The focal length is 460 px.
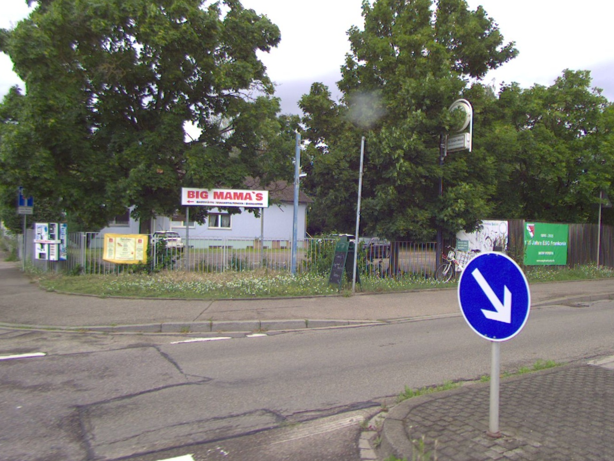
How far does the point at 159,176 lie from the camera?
13.2 m

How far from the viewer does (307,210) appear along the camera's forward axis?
174 feet

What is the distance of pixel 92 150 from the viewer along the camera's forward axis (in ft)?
44.0

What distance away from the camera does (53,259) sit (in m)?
13.4

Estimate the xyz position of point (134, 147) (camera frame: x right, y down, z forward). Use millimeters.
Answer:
(-4875, -2253, 13158)

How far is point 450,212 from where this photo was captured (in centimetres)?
1342

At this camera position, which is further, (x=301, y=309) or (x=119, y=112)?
(x=119, y=112)

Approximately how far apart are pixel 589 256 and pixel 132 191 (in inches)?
660

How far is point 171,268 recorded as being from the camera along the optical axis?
40.5 ft

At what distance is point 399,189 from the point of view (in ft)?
52.0

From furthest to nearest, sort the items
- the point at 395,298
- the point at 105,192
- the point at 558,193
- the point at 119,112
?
1. the point at 558,193
2. the point at 119,112
3. the point at 105,192
4. the point at 395,298

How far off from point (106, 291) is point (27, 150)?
5037mm

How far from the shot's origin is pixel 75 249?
44.0 ft

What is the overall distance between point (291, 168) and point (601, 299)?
895 centimetres

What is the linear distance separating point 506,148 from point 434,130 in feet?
10.7

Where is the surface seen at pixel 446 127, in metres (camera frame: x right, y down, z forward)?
(4.05, -2.85, 13.36)

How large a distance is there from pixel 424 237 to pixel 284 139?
541 cm

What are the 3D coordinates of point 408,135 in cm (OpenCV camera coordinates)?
(283, -253, 1278)

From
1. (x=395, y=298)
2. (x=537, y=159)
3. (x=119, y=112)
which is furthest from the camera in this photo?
(x=537, y=159)

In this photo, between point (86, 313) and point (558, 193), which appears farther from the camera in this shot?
point (558, 193)

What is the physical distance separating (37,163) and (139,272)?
368 cm

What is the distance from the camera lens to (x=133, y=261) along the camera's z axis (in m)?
13.3
